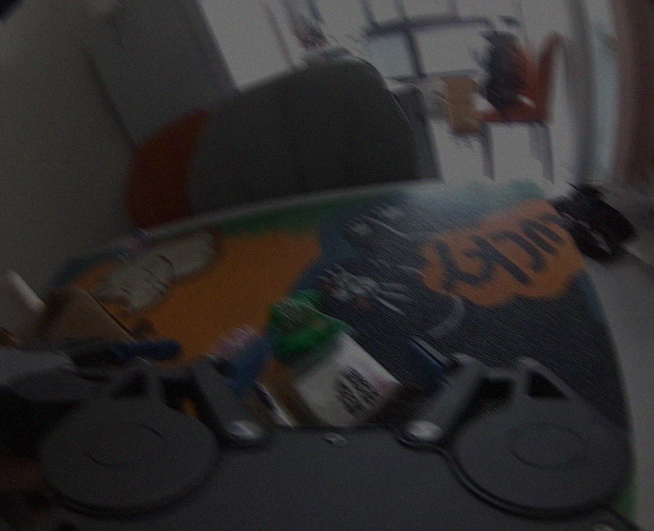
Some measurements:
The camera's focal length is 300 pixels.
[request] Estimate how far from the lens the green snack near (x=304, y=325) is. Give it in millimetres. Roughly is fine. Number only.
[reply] 202
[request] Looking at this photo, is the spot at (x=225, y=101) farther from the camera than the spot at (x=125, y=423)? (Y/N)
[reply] Y
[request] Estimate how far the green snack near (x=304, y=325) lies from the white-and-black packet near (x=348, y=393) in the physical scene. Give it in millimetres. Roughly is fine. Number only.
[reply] 62
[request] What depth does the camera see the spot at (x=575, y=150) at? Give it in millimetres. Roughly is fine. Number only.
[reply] 1140
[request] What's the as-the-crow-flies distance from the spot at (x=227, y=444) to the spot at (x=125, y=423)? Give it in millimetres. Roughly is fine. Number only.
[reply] 25
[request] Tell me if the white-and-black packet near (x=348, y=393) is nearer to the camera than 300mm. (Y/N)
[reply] Y
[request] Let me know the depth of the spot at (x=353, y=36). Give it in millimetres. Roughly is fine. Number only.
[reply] 2027
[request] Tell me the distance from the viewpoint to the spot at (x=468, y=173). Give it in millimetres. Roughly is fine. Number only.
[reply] 1653
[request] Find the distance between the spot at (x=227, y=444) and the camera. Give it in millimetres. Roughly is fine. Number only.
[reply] 52
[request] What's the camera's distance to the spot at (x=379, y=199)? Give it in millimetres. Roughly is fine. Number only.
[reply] 341
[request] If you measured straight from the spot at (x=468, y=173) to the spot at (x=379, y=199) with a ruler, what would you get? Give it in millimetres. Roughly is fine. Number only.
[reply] 1592
